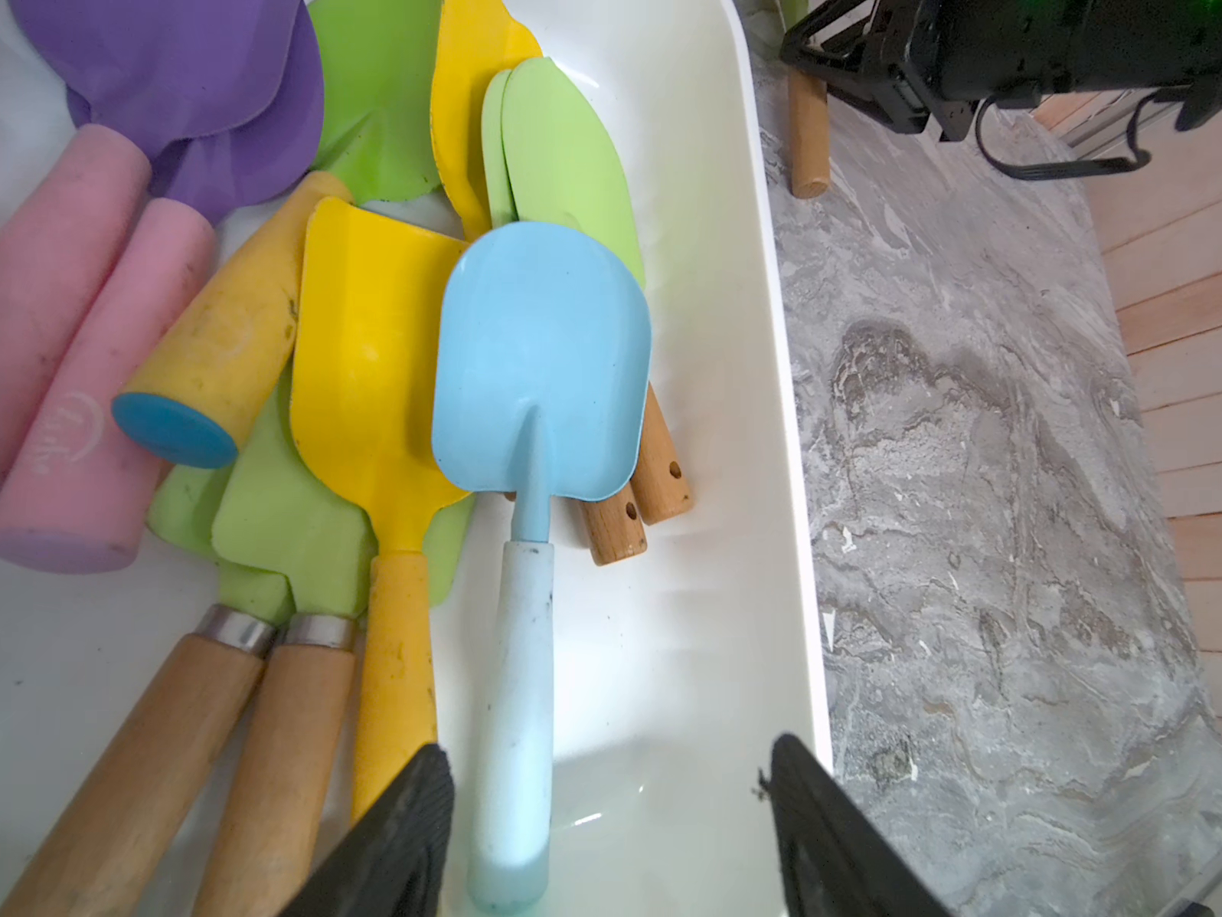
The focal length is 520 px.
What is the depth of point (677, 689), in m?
0.21
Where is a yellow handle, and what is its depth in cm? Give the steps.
Position in the image: (396, 684)
Edges: (360, 684), (434, 688)
Apparent size = sqrt((434 - 360)^2 + (688 - 684)^2) = 74 px
Real size: about 2.0 cm
Distance = focal length * real size / apparent size = 520 * 2.0 / 74 = 14.1 cm
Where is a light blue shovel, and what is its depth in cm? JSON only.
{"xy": [544, 314], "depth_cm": 16.7}
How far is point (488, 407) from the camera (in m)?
0.16
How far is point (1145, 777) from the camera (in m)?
0.41
